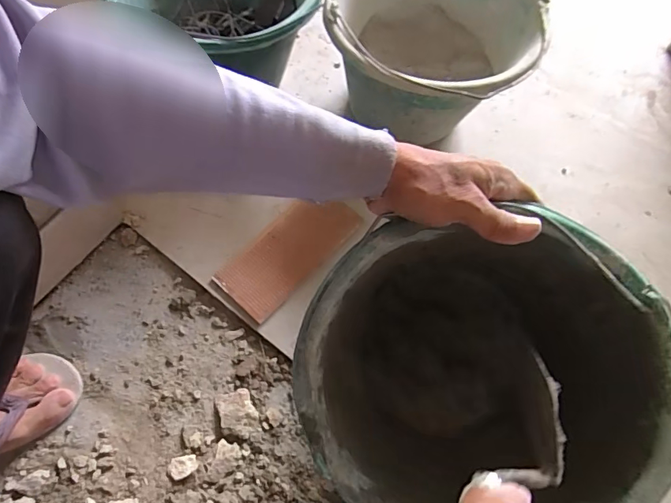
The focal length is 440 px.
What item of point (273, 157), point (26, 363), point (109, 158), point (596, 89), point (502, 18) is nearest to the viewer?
point (109, 158)

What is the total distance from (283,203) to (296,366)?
0.288 m

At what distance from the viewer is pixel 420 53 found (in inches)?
26.37

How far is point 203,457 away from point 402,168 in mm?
376

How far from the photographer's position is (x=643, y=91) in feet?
2.490

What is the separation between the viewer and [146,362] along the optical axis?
0.510 meters

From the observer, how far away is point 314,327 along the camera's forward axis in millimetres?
350

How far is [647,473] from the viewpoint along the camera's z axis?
0.332 meters

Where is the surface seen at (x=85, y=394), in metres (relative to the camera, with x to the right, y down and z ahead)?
(-0.294, 0.167, 0.489)

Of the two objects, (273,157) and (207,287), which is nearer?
(273,157)

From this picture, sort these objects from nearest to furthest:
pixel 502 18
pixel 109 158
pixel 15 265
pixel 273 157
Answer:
pixel 15 265 < pixel 109 158 < pixel 273 157 < pixel 502 18

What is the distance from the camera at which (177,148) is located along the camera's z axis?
278 mm

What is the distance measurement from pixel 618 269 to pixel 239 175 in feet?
0.895

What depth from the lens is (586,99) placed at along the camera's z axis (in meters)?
0.739

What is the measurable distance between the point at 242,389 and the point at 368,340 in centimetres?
15.9

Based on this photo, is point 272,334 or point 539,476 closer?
point 539,476

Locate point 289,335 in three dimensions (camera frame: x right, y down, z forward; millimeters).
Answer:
(-57, 101, 530)

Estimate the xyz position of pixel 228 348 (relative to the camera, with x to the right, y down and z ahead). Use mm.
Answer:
(-132, 118, 527)

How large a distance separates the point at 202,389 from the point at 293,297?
152 mm

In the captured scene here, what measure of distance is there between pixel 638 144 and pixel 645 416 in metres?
0.516

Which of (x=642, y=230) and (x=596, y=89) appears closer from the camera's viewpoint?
(x=642, y=230)

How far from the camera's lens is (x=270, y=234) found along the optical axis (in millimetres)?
575

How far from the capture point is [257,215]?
0.584m
